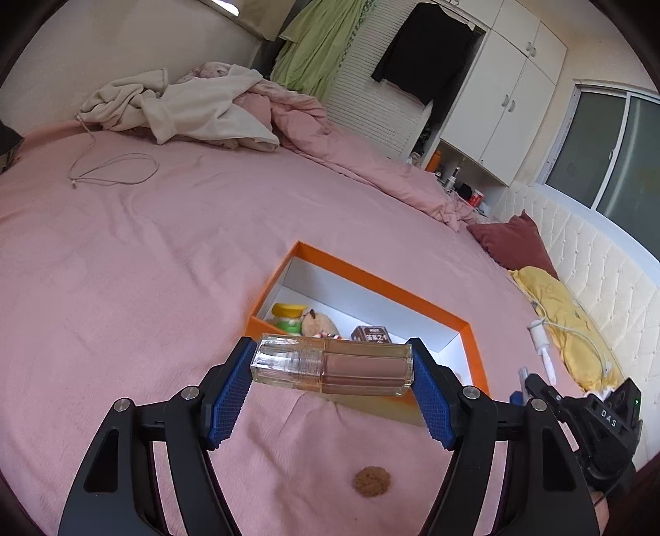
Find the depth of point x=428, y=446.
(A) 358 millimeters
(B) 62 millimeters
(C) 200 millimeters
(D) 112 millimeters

(C) 200 millimeters

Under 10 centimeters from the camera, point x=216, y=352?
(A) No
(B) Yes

(A) No

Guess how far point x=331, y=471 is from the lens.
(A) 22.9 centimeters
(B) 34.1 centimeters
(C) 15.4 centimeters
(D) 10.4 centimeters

(C) 15.4 centimeters

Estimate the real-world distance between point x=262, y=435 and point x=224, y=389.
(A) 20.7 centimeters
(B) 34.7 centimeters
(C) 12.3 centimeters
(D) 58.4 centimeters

(C) 12.3 centimeters

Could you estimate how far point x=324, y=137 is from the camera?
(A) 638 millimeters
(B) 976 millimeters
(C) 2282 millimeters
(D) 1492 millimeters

(B) 976 millimeters

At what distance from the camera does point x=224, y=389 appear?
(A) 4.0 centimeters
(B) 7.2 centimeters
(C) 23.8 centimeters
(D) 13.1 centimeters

(B) 7.2 centimeters

